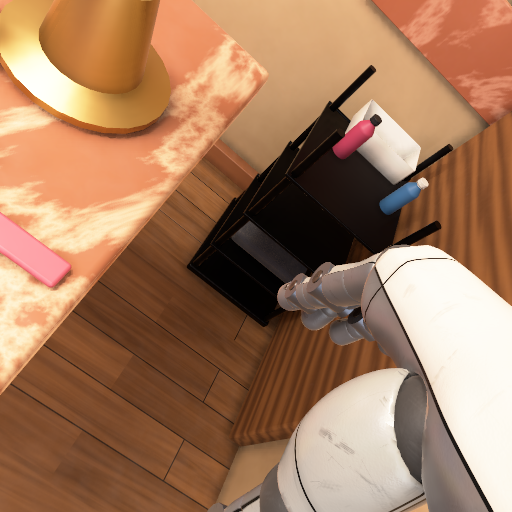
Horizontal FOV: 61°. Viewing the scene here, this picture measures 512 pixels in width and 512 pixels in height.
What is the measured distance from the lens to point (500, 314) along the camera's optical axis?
9.7 centimetres

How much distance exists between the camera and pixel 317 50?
1365mm

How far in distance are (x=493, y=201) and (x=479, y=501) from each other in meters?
1.099

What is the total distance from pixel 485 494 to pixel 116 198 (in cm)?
45.9

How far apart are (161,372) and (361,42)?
1152mm

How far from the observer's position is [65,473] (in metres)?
1.068

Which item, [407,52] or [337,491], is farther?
[407,52]

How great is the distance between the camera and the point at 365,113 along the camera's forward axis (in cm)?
124.9

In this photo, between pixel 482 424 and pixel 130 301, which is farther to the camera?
pixel 130 301

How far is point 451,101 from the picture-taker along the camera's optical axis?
131.9 cm

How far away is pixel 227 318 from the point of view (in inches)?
59.56

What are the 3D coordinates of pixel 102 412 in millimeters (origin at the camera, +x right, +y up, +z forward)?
(-412, -420, 1170)

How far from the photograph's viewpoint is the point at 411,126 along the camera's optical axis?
4.649 ft

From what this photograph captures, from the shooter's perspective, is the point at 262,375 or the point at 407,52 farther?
the point at 262,375

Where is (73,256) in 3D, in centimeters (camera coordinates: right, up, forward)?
(-17.6, 0.0, 42.1)

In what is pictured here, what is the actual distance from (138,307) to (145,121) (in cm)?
91.6

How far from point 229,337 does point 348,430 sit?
4.646 ft

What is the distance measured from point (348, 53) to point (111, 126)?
1.065 meters

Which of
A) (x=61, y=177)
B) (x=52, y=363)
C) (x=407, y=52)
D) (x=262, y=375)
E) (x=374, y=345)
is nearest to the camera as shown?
(x=61, y=177)

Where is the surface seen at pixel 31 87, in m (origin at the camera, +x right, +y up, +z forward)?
(-0.235, 0.176, 0.457)

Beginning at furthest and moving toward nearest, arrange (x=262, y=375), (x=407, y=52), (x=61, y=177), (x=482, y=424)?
(x=262, y=375) > (x=407, y=52) > (x=61, y=177) > (x=482, y=424)

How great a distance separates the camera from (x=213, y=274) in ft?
4.989

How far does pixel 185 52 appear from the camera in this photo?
0.641m
